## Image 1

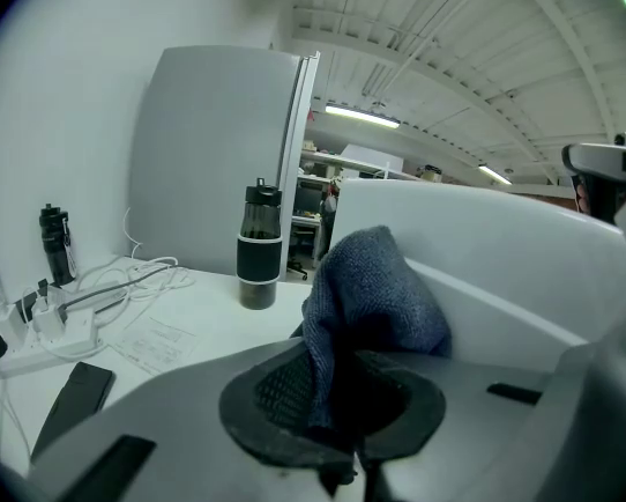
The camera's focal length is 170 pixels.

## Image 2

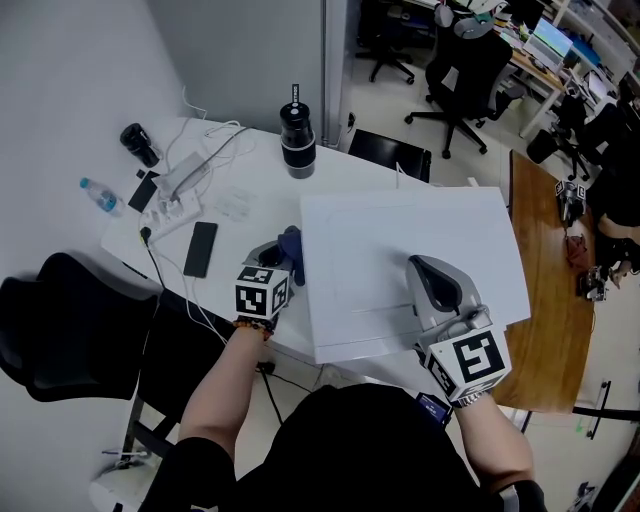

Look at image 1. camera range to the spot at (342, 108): 2149 mm
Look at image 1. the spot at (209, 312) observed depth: 323 mm
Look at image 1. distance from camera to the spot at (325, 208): 1440 mm
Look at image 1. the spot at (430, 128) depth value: 2571 mm
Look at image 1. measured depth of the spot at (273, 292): 375 mm
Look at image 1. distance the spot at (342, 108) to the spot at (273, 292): 2882 mm
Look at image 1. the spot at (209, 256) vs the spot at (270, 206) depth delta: 208 mm
